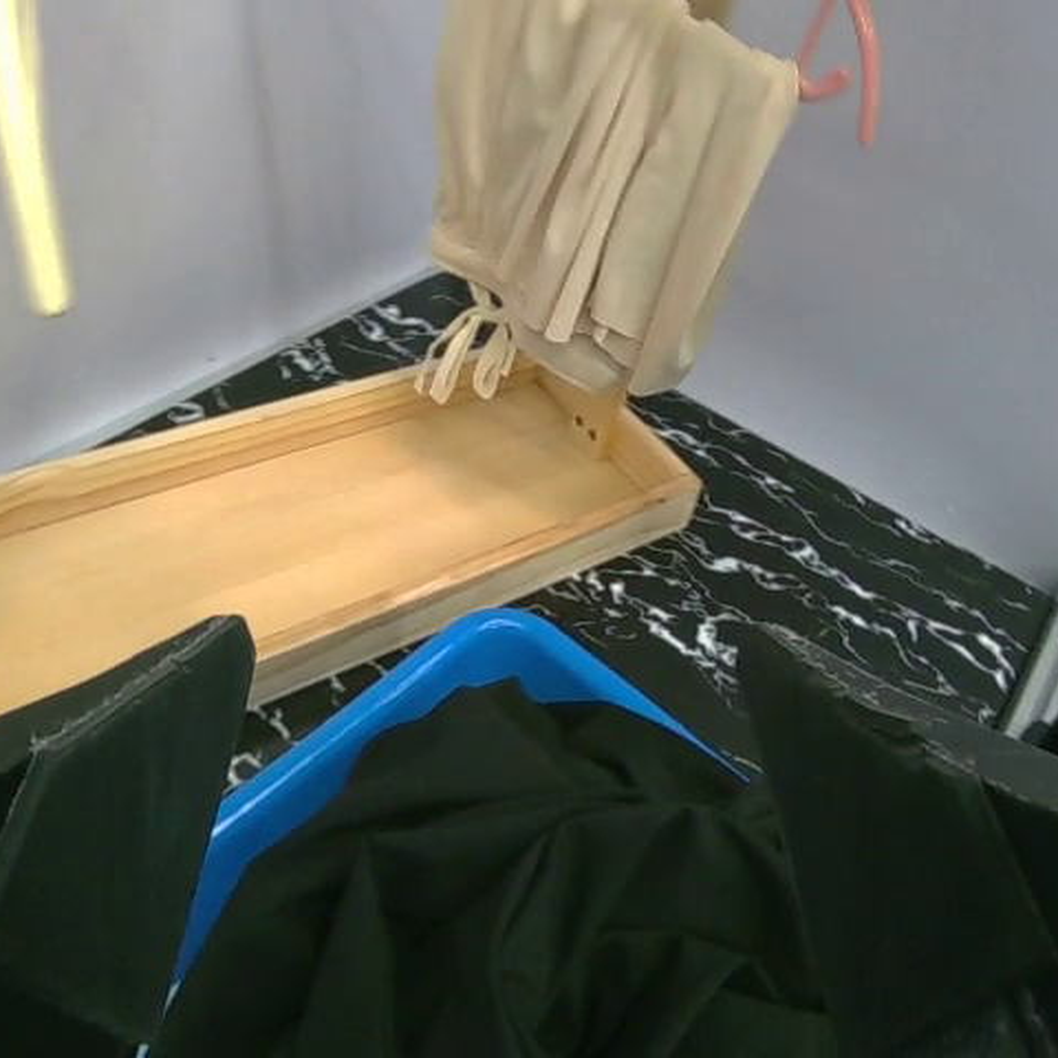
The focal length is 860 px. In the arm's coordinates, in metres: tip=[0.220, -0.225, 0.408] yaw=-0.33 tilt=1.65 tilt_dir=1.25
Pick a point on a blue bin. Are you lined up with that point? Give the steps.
Blue bin: pixel (494, 644)
Going straight down, the gripper lands at: (436, 959)
Gap right in the picture: about 0.028 m
Gap up in the picture: about 0.217 m
Picture right, in the arm's axes = (cos(yaw), sin(yaw)) = (cos(-0.33), sin(-0.33)) = (0.946, -0.324)
Picture up, in the arm's axes = (-sin(yaw), cos(yaw)) = (0.324, 0.946)
Move = gap right * picture right + gap up * picture up = 0.028 * (0.946, -0.324) + 0.217 * (0.324, 0.946) = (0.097, 0.196) m
Target = tip + move = (0.220, -0.225) + (0.097, 0.196) = (0.317, -0.029) m
Length of the move = sqrt(0.097^2 + 0.196^2) = 0.219 m
Lined up (within 0.02 m)? 0.219 >= 0.02, so no
